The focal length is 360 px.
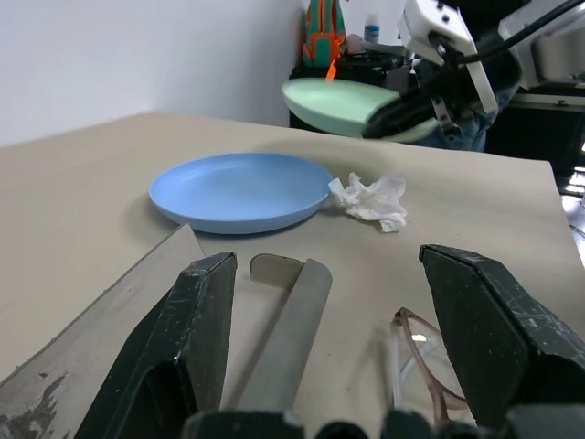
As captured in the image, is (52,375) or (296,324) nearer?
(52,375)

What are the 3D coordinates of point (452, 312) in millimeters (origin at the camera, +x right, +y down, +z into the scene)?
(38, 22, 85)

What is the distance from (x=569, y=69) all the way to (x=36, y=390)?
1.205 feet

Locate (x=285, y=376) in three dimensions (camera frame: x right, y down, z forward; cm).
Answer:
(-0.3, 6.8, 15.8)

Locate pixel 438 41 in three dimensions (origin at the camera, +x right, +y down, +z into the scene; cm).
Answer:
(10.7, -13.2, 26.2)

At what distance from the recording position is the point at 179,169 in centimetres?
42.2

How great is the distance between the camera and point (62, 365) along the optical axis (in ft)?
0.49

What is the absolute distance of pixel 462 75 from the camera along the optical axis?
27.4 centimetres

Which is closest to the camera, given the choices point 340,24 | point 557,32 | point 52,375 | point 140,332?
point 140,332

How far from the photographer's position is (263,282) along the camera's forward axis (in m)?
0.25

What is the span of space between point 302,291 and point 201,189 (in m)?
0.23

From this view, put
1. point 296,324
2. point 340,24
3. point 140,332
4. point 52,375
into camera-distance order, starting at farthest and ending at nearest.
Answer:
point 340,24, point 296,324, point 52,375, point 140,332

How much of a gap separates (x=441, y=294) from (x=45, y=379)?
15.1 centimetres

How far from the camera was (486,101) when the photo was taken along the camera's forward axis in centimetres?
27.2

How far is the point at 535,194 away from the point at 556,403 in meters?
0.44

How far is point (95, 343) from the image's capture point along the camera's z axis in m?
0.17

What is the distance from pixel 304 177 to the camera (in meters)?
0.42

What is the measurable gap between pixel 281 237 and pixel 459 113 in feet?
0.60

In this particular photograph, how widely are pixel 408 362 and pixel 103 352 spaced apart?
0.16 meters

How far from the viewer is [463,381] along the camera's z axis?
7.9 cm

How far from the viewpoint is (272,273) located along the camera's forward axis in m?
0.24

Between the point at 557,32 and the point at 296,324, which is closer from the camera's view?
the point at 296,324

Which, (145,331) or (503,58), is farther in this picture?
(503,58)
